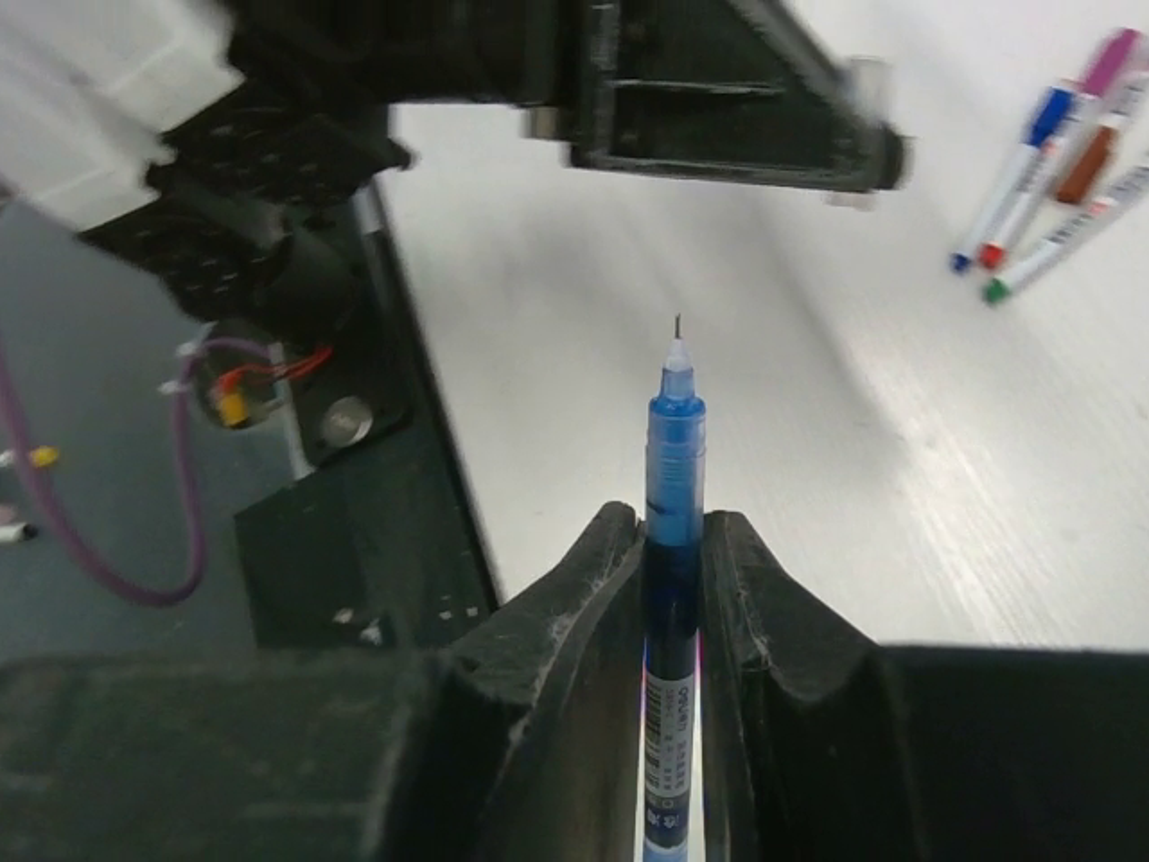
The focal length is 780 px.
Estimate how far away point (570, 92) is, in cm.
22.3
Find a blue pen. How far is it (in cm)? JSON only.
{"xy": [1049, 115], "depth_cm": 37.3}
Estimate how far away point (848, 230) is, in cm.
39.4
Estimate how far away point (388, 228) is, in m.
0.481
